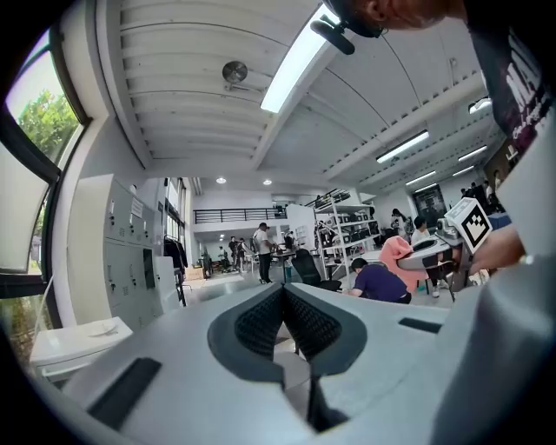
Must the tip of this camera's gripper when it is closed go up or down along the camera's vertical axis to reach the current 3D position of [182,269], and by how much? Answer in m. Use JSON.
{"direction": "down", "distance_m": 1.120}

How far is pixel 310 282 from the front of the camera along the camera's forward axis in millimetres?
1897

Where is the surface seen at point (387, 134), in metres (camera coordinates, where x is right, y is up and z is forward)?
(1.993, 1.589, 1.739)

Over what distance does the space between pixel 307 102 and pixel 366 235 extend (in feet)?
10.394

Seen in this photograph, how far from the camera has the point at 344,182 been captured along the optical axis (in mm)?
3737

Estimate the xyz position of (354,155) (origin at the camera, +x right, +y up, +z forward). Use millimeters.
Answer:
(1619, 1408, 2430)

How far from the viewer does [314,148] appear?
89.50 inches

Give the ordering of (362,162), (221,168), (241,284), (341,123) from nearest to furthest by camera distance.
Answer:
(341,123)
(221,168)
(362,162)
(241,284)

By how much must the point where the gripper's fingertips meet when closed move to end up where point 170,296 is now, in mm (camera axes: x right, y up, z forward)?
(-1406, -931, 1135)

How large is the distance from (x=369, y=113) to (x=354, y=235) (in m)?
2.433

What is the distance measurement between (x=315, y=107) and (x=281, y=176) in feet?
4.927

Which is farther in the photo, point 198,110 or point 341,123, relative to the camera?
point 341,123

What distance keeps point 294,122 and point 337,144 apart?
1.068m

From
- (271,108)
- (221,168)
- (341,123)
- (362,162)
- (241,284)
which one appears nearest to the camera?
(271,108)

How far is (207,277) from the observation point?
184.60 inches

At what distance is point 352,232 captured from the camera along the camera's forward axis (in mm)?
2824

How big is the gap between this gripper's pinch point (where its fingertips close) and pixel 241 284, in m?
3.866

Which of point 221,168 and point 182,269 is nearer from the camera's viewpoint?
point 221,168

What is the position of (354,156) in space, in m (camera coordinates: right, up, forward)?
(1.618, 1.388, 2.434)

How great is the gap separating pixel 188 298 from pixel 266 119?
3773mm

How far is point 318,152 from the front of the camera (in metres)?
2.415

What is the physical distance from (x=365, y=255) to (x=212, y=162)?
10.596 feet

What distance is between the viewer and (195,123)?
1301mm

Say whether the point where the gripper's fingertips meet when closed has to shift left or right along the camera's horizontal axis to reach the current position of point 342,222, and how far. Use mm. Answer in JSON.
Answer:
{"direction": "right", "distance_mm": 1304}

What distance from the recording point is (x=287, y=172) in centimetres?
280.7

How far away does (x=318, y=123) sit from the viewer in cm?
169.4

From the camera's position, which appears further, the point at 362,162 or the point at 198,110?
the point at 362,162
